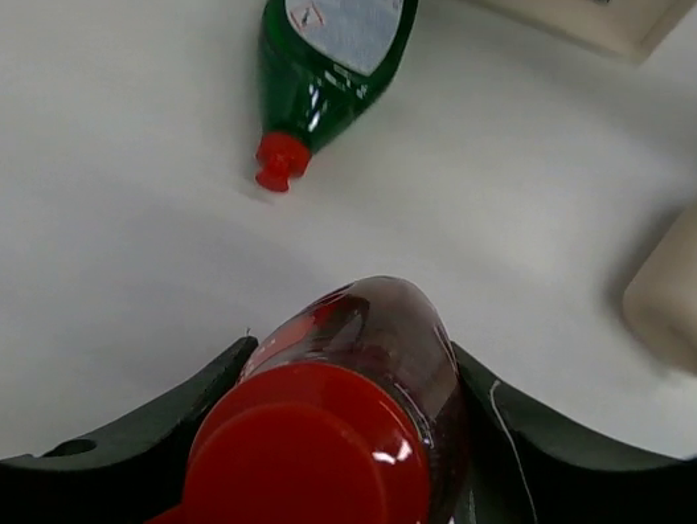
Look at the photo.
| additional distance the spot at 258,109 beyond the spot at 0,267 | 6.7 cm |
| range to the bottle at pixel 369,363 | 8.1 cm |
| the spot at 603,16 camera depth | 42.6 cm |
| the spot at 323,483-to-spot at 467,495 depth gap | 4.3 cm |
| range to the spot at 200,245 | 29.9 cm |
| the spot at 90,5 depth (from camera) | 33.3 cm |
